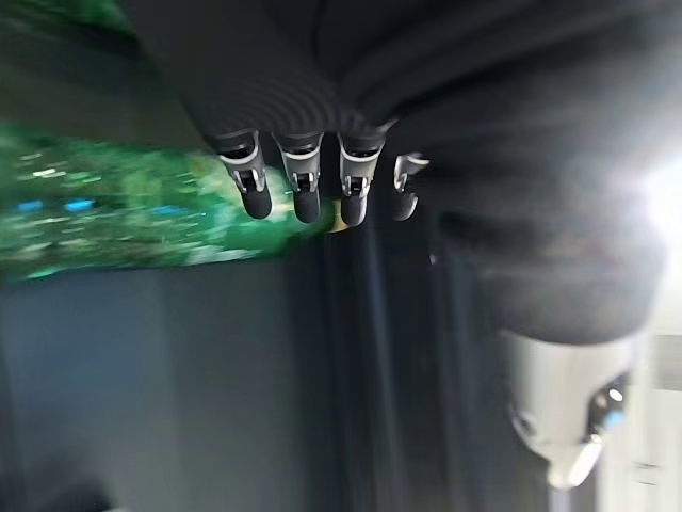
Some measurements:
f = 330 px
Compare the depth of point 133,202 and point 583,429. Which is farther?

Point 133,202.

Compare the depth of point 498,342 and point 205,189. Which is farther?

Point 205,189.

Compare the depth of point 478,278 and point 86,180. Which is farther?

Point 86,180.

